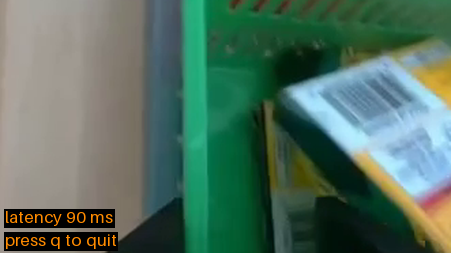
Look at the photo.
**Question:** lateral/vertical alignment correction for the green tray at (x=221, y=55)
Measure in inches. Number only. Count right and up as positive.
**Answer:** (-0.2, 1.0)

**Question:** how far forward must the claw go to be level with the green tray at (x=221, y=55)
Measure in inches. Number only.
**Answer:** 3.0

